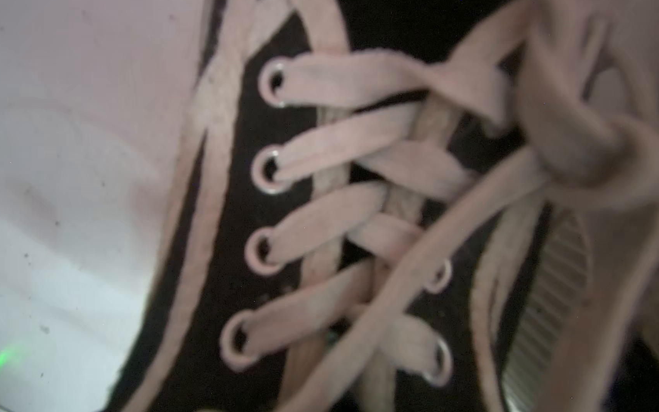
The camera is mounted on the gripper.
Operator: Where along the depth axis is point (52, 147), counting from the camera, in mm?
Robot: approximately 96 mm
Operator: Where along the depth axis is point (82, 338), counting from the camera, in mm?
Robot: approximately 123 mm
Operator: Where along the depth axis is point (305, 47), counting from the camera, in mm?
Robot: approximately 58 mm
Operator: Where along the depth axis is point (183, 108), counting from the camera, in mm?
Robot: approximately 88 mm
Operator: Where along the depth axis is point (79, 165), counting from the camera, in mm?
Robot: approximately 97 mm
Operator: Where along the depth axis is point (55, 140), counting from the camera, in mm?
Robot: approximately 95 mm
